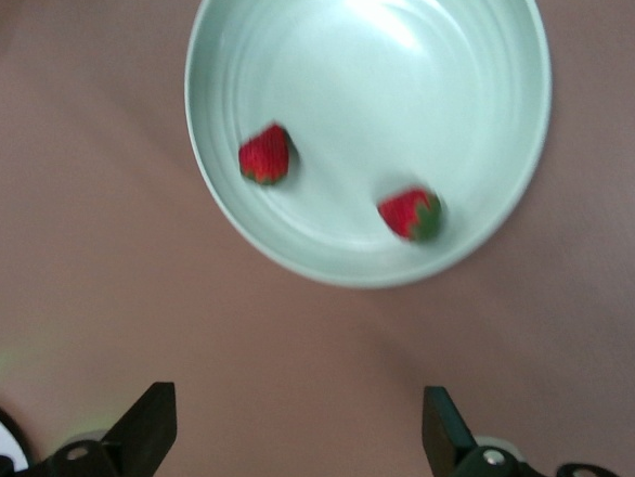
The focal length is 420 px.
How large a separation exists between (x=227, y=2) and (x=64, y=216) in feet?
0.761

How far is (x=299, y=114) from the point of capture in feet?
0.838

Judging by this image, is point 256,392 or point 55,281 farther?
point 55,281

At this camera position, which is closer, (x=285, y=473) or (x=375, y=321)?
(x=375, y=321)

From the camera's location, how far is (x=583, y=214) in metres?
0.225

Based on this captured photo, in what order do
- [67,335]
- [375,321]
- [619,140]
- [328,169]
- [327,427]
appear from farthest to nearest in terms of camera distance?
[67,335] > [327,427] > [375,321] > [328,169] > [619,140]

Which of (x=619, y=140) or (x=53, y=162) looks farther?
(x=53, y=162)

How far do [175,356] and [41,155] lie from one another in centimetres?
19.8

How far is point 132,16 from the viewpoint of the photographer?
278 mm

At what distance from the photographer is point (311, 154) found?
0.855ft

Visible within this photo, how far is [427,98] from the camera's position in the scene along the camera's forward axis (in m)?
0.228

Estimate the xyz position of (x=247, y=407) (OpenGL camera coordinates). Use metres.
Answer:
(-0.060, -0.145, -0.358)

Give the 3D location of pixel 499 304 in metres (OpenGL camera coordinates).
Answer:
(0.113, -0.041, -0.257)

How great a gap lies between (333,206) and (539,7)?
14.8 cm

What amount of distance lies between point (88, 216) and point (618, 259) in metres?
0.376

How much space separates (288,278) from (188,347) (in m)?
0.125

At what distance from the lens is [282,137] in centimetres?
26.0

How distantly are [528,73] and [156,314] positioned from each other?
1.051 ft

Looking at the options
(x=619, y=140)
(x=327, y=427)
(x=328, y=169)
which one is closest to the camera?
(x=619, y=140)

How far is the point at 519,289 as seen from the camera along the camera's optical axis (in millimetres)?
250

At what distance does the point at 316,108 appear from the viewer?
25.1cm

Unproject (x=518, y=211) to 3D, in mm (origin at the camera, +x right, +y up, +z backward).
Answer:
(114, 15, -236)

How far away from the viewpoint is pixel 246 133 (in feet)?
0.880
